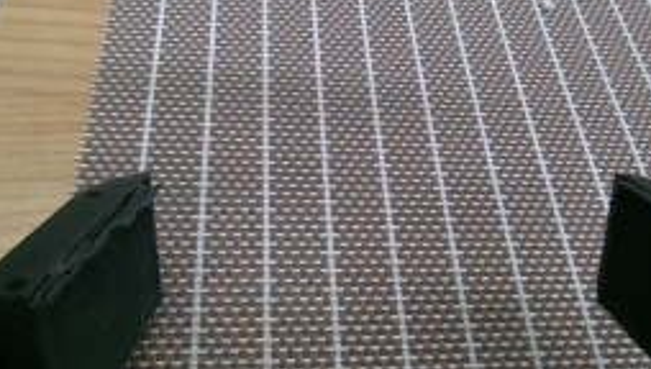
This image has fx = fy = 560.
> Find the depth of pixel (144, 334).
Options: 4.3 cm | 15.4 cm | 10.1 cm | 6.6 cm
10.1 cm
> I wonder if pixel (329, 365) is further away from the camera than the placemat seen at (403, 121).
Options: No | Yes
No
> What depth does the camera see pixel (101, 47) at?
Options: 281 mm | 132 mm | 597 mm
132 mm
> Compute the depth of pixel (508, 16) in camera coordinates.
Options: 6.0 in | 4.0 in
6.0 in
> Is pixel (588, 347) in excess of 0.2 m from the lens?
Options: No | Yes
No
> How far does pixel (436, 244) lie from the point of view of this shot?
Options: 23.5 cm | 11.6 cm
11.6 cm
